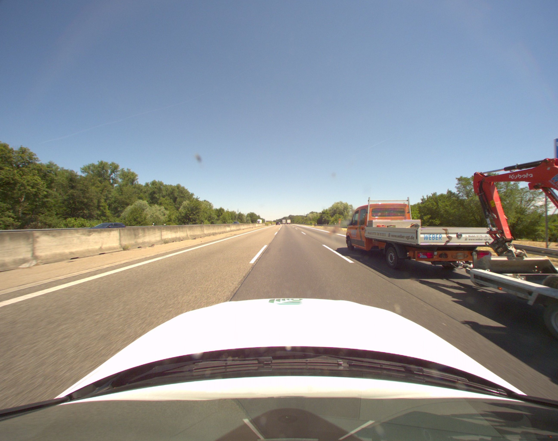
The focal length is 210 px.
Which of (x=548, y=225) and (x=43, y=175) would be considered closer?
(x=548, y=225)

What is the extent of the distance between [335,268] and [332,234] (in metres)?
17.8

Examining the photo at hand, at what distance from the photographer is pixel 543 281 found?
10.4 ft

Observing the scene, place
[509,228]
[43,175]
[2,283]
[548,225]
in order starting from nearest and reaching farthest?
1. [548,225]
2. [509,228]
3. [2,283]
4. [43,175]

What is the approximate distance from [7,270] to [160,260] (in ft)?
13.2

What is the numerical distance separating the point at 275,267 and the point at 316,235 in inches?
595

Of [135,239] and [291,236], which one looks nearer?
[135,239]

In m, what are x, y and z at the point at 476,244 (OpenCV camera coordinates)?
(3.86, 0.50, 4.17)

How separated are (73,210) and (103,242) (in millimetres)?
80885

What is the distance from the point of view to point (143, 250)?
35.4 ft

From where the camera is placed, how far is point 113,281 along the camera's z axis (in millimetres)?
5357

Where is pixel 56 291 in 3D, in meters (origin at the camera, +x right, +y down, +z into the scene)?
(-4.98, 1.57, 4.61)

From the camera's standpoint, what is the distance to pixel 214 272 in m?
6.29

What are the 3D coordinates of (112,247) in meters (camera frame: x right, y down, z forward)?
(-8.32, 1.38, 10.16)

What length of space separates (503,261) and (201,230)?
20.7 metres

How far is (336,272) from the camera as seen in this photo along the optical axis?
6070 millimetres

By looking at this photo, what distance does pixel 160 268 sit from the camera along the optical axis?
22.8ft

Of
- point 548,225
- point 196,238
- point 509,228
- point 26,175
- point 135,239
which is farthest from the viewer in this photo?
point 26,175

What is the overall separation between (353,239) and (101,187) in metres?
94.2

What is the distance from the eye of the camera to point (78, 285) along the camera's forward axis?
16.7 feet

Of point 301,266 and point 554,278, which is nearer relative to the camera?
point 554,278

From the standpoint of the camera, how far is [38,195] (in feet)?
160

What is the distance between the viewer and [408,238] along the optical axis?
5.73 meters
